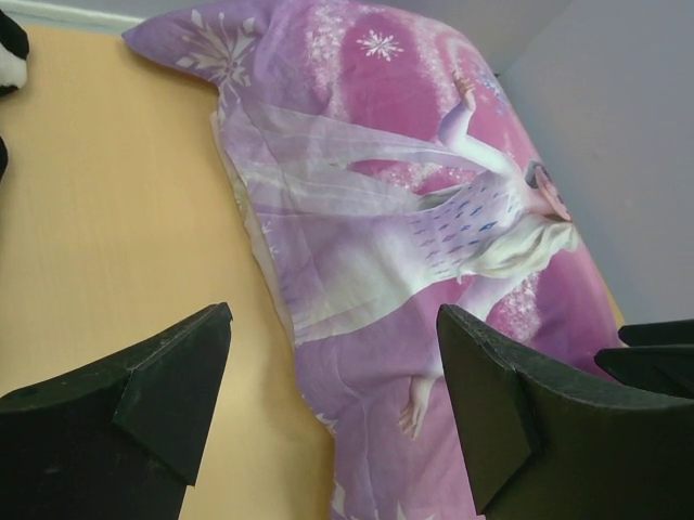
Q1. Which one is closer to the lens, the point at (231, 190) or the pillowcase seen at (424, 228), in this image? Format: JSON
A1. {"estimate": "pillowcase seen at (424, 228)"}

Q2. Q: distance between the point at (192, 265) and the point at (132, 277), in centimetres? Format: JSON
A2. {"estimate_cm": 6}

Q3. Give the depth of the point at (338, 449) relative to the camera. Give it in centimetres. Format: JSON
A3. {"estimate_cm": 35}

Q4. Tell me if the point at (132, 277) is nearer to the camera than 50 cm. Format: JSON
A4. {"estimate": true}

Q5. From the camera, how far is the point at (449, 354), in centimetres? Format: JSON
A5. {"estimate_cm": 13}

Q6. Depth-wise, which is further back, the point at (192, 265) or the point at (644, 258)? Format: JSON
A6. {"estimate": "point at (644, 258)"}

